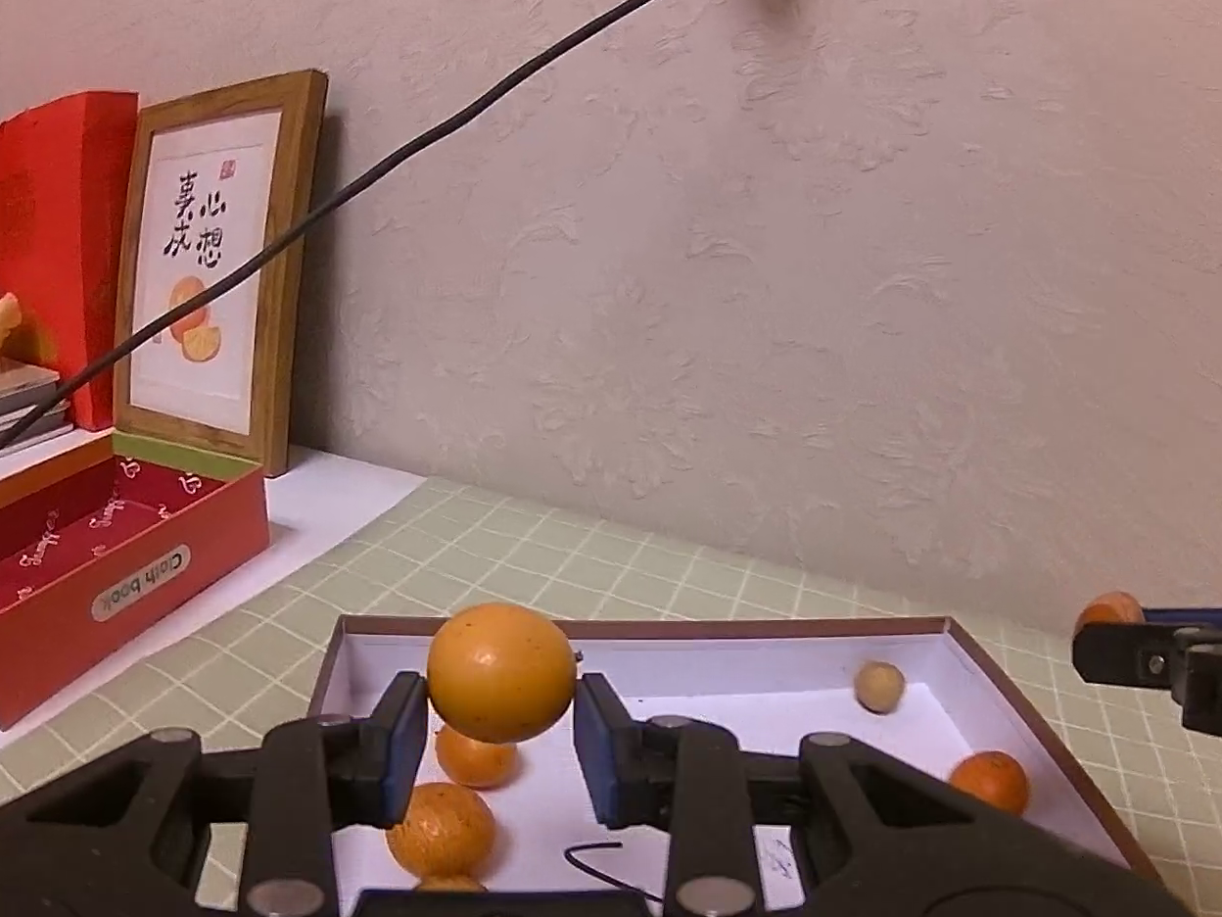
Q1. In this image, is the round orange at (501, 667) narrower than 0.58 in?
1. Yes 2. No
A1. 2

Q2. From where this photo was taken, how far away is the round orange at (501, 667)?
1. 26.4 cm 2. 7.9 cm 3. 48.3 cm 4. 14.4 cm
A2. 4

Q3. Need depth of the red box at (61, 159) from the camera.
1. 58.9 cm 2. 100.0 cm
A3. 1

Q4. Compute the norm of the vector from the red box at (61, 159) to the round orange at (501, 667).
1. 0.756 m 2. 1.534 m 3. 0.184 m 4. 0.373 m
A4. 1

